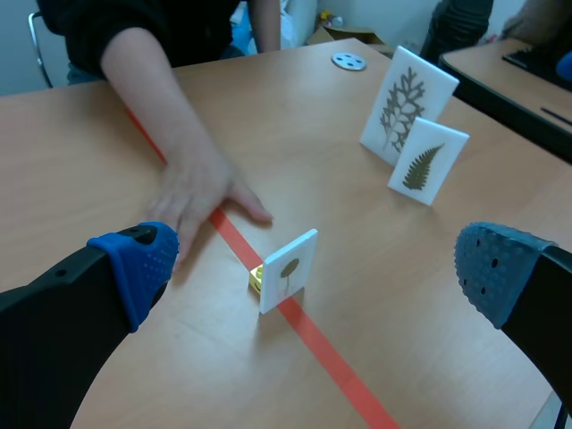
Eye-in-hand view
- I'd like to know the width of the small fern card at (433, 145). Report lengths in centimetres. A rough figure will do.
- For the small fern card at (433, 145), the width is 6 cm.
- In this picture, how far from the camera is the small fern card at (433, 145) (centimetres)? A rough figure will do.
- Seen from the camera, the small fern card at (433, 145) lies at a depth of 43 cm.
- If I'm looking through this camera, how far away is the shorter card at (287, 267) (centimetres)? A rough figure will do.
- From the lens, the shorter card at (287, 267) is about 31 cm away.
